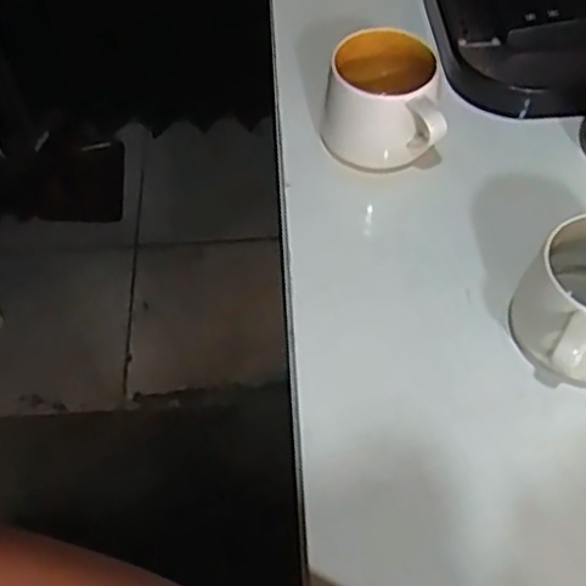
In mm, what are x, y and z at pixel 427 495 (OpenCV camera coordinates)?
(77, 116, 455)

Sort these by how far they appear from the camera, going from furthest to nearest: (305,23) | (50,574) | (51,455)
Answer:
(51,455) > (305,23) > (50,574)

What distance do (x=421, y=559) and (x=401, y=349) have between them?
0.144 metres

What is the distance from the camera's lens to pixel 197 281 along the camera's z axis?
1.615m

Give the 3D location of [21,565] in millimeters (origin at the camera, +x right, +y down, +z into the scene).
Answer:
(-108, 108, 317)

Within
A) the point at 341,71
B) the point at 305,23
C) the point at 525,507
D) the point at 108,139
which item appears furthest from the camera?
the point at 108,139

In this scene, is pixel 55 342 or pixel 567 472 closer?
pixel 567 472

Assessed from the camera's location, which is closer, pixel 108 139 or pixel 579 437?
pixel 579 437

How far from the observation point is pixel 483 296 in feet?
1.774

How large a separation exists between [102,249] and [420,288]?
1.300 meters

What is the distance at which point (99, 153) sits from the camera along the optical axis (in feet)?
6.427

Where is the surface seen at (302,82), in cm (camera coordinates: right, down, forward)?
(0.7, -17.1, 63.5)

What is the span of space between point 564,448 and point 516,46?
1.091 ft

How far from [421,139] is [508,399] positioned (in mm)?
196

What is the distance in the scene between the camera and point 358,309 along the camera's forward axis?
1.792 feet

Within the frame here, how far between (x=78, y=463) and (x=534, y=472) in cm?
122.8

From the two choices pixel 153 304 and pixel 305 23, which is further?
pixel 153 304

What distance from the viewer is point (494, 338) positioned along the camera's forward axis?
52.2 centimetres

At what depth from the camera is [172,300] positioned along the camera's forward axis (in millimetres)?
1603

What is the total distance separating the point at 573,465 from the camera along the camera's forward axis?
18.01 inches

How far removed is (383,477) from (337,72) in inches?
11.64

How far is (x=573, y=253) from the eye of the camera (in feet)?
1.629

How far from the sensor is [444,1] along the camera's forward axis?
67.3cm
